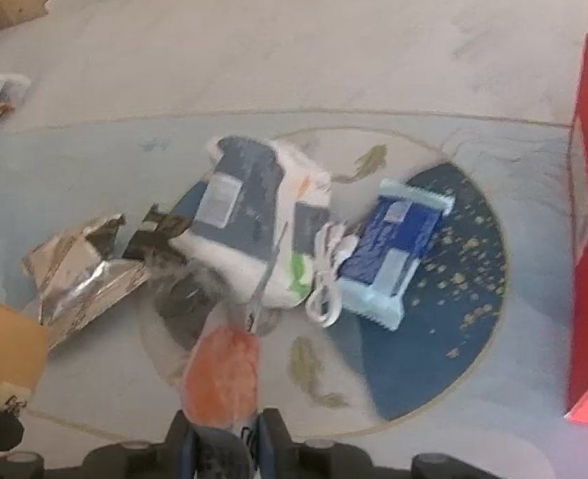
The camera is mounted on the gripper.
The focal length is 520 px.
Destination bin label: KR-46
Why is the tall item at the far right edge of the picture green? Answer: It isn't green; the item at the far right edge is red.
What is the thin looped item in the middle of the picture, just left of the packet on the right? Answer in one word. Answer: Cable
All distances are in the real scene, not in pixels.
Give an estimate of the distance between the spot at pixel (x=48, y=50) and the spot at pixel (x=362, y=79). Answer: 37.3 cm or so.
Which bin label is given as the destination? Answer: KR-46
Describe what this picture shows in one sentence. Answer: A gripper reaches over several packets, crumpled wrappers and a white cable lying on a pale surface with a round blue and white design.
